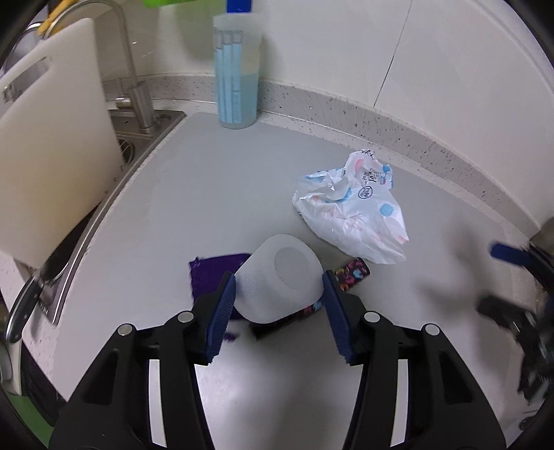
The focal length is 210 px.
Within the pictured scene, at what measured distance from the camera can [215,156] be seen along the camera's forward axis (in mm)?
274

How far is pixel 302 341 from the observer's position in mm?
174

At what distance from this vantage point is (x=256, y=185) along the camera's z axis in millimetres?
255

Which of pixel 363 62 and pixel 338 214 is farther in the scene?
pixel 363 62

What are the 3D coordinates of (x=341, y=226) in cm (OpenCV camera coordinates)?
(6.4, 0.2, 20.1)

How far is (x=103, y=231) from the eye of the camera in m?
0.203

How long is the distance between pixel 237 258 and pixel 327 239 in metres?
0.088

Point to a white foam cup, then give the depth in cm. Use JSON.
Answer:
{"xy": [279, 278], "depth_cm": 10.3}

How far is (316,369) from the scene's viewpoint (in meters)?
0.160

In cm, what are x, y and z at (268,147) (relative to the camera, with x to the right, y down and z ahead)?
(-1.0, -11.0, 29.1)

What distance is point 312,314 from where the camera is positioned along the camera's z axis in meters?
0.186

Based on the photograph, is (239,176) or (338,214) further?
(239,176)

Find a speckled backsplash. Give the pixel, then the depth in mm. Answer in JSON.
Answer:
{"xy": [398, 135], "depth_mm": 291}

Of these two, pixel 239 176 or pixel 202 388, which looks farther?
pixel 239 176

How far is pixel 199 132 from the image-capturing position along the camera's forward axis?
11.78 inches

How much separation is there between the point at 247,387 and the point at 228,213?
0.180 metres

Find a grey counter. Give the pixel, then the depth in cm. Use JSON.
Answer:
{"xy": [215, 193], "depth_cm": 24.4}

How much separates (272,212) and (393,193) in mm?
180

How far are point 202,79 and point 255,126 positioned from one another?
0.476ft

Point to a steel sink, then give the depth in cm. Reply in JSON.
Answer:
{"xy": [138, 131], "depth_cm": 30.1}

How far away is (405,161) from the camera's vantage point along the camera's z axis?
315 millimetres
